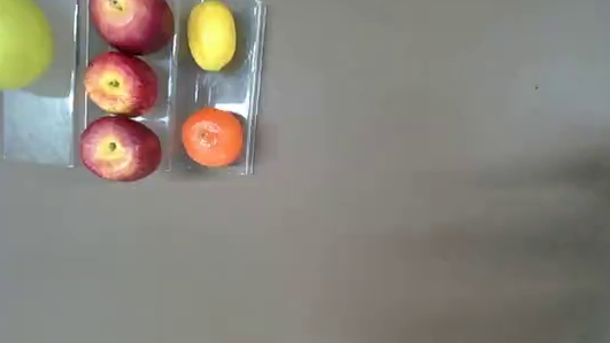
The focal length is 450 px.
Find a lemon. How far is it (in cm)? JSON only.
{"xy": [210, 34], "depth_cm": 53.1}
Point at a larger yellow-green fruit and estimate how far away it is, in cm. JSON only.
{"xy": [15, 32], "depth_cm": 40.6}
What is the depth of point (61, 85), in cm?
49.1
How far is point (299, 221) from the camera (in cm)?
65.0
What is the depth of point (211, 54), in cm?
54.2
